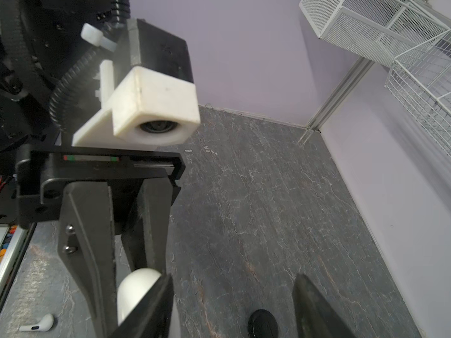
fingers to the white earbud at pixel column 44, row 325 how far
[cm] -> 30.8 cm away.
